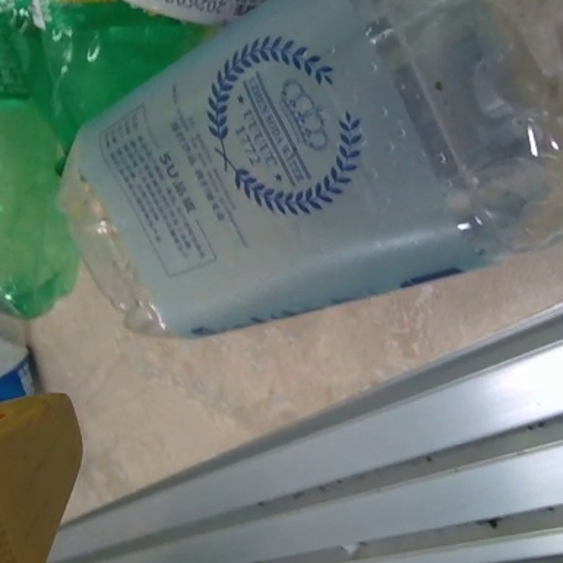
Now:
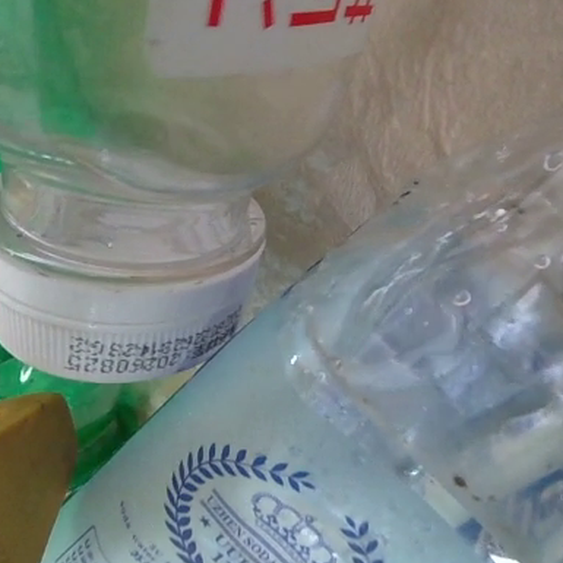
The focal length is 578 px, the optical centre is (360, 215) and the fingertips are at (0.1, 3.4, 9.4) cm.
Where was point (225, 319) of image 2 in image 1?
out of view
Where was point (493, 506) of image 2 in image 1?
[454, 112]
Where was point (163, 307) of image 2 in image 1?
out of view
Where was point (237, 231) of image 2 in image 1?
out of view
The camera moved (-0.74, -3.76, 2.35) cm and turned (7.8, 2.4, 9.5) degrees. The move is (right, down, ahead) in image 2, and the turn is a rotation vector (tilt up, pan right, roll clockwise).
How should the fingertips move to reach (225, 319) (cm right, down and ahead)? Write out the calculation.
Match in image 1: out of view, so can't triangulate
Estimated depth ≈ 8.3 cm
Right of the camera = (x − centre x) × depth / focal length = (225 − 360) × 8.3 / 578 = -1.9 cm
Down from the camera = (y − centre y) × depth / focal length = (319 − 215) × 8.3 / 578 = 1.5 cm
From the fingertips = (right, down, depth) − fingertips = (-1.9, 1.5, 8.3) − (0.1, 3.4, 9.4) = (-2.0, -1.9, -1.1) cm
Would the fingertips close on that exact spot? no
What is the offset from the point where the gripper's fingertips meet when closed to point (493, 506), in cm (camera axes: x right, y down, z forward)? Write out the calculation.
Match in image 1: (454, 112)
Lens distortion: small
Corrected for the turn = (454, 112) rotated by (-7.8, -2.4, -9.5) degrees = (417, 180)
Disparity in y = 180 − 506 = -326 px
Pixels from centre = 180 − 215 = -35 px
Depth = (focal length × move down − pixels from centre × move ahead) / disparity = (578 × (-3.76) − (-35) × 2.35) / (-326) = (-2173.28 − (-82.25)) / (-326) = -2091.03 / (-326) = 6.4 cm
Right of the camera = (x − centre x) × depth / focal length = (493 − 360) × 6.4 / 578 = 1.5 cm
Down from the camera = (y − centre y) × depth / focal length = (506 − 215) × 6.4 / 578 = 3.2 cm
From the fingertips = (right, down, depth) − fingertips = (1.5, 3.2, 6.4) − (0.1, 3.4, 9.4) = (1.4, -0.2, -3.0) cm
Would the fingertips close on that exact spot? maybe
